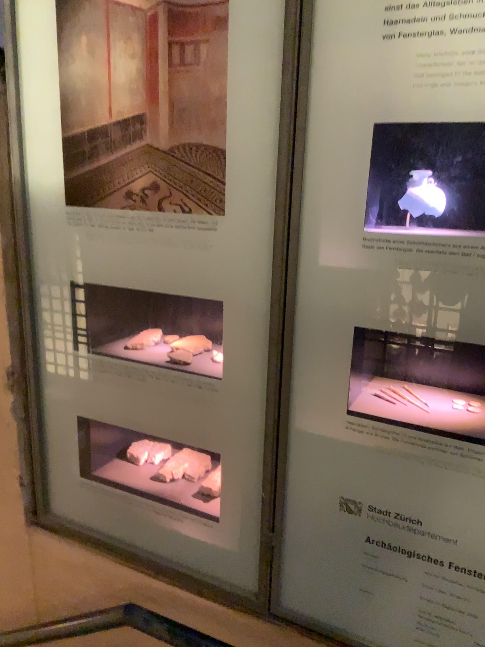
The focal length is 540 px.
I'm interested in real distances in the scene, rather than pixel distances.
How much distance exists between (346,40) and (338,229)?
0.88ft

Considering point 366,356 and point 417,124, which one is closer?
point 417,124

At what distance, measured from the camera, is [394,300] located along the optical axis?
0.82 meters

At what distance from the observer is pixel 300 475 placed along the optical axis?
37.7 inches

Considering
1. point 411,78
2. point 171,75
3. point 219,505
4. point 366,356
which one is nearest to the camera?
point 411,78

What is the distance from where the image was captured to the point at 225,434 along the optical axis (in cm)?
102

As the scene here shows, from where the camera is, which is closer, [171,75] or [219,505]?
[171,75]

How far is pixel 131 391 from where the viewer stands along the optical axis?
111 centimetres

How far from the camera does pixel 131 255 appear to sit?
1.03 meters

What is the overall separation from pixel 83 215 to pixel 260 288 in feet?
1.33

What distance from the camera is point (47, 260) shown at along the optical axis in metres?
1.14

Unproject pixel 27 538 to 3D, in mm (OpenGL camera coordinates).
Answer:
(-524, -544, -1320)

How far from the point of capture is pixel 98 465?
127cm

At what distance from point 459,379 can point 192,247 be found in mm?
558

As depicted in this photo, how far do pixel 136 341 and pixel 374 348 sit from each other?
23.7 inches

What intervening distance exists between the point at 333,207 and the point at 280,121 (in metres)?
0.16

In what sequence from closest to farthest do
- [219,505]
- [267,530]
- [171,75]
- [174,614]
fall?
1. [171,75]
2. [267,530]
3. [219,505]
4. [174,614]

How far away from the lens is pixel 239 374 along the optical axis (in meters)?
0.98

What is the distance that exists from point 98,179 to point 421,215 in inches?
23.5

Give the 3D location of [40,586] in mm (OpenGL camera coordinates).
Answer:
(-497, -666, -1330)

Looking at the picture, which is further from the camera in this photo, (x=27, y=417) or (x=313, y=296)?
(x=27, y=417)

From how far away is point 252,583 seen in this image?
41.7 inches

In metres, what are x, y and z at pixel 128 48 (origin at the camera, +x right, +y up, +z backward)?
(-0.20, 0.47, -0.95)
